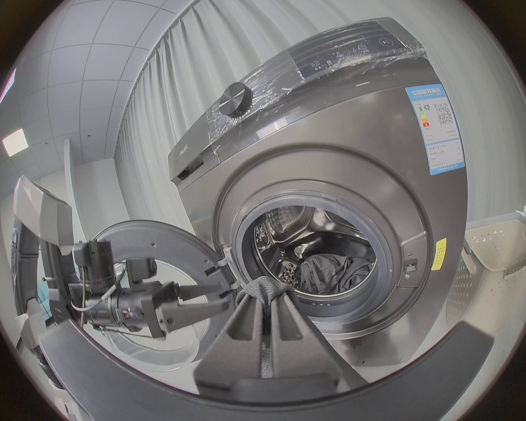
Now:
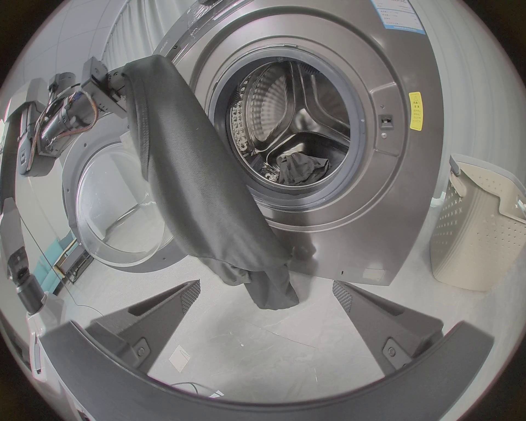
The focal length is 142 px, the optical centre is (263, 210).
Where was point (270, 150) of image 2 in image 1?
[288, 242]
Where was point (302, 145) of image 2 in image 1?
[319, 240]
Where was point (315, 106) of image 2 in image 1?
hidden
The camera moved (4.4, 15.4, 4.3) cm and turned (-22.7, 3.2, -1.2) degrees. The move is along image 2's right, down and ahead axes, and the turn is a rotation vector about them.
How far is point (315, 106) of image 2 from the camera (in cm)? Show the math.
Match in image 1: hidden, so can't triangulate
Depth by eye ~ 39.1 cm
